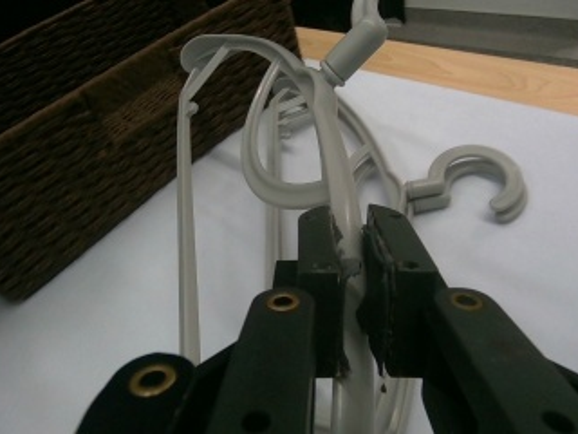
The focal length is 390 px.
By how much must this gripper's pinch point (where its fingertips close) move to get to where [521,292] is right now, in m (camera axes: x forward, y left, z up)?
(0.119, -0.126, -0.040)

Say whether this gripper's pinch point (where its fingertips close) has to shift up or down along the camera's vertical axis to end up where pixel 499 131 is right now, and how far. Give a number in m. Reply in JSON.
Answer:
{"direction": "up", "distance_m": 0.079}

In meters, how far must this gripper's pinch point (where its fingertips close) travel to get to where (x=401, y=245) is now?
0.026

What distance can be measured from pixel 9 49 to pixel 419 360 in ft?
1.949

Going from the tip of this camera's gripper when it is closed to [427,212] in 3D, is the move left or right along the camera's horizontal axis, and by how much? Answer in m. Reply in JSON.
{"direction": "right", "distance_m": 0.088}

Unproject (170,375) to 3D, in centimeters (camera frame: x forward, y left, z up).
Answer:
(6.0, 1.8, -2.4)

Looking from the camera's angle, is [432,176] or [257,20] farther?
[257,20]

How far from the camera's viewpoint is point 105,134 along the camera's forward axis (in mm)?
348

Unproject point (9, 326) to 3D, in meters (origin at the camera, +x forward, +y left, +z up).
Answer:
(0.347, 0.236, -0.093)

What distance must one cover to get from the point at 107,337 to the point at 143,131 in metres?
0.180

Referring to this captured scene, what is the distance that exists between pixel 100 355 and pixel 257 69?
0.304 meters

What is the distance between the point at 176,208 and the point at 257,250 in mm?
110

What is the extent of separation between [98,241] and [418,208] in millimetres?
294

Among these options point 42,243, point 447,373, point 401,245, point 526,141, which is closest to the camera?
point 447,373

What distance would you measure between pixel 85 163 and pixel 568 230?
0.376 metres

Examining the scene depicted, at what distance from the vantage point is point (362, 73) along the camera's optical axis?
1.446 feet

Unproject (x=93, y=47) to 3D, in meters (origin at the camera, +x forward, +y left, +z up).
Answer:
(0.546, 0.263, 0.228)

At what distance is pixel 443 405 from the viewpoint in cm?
6.7

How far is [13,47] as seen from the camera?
0.493m

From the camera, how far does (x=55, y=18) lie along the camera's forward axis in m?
0.505

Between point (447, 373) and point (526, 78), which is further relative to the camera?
point (526, 78)

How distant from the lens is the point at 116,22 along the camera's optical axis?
0.548m

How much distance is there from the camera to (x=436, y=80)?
424mm

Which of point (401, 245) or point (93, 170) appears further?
point (93, 170)

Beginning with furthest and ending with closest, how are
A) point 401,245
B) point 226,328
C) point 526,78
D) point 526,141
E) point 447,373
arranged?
point 526,78, point 526,141, point 226,328, point 401,245, point 447,373

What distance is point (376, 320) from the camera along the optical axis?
0.084 meters

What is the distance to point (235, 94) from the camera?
41.6 centimetres
